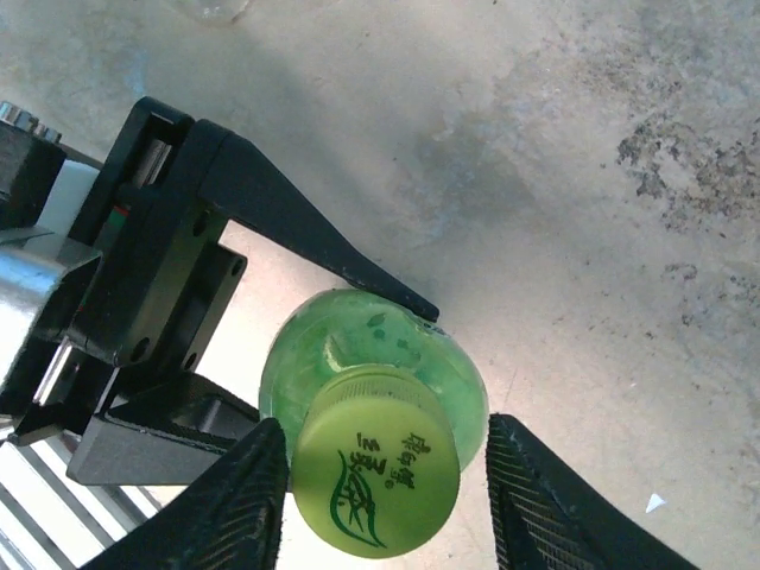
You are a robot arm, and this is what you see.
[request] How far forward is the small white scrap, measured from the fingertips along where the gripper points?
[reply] 13.0 centimeters.
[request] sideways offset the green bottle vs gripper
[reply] 0.2 centimeters left.
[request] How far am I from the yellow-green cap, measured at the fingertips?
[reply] 1.3 centimeters.
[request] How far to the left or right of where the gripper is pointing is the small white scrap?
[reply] 17.4 centimeters right.
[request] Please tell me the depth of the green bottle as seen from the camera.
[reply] 8.3 centimeters.
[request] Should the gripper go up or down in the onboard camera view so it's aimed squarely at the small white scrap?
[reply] Down.
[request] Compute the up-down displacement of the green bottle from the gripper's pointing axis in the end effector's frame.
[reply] 1.6 centimeters up.
